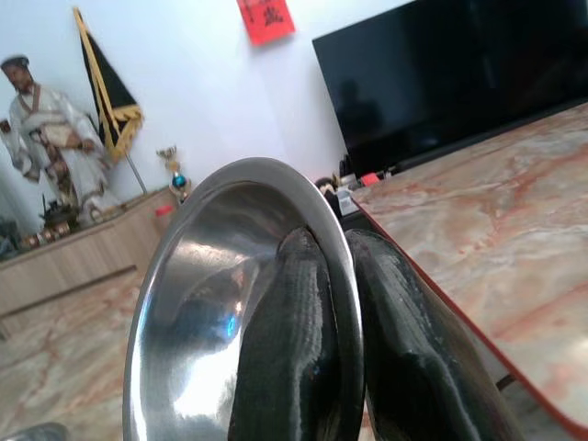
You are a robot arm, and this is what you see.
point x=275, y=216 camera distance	13 cm
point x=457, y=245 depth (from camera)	56 cm
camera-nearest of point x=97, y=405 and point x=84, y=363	point x=97, y=405
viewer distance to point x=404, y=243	64 cm
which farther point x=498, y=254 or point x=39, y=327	point x=39, y=327
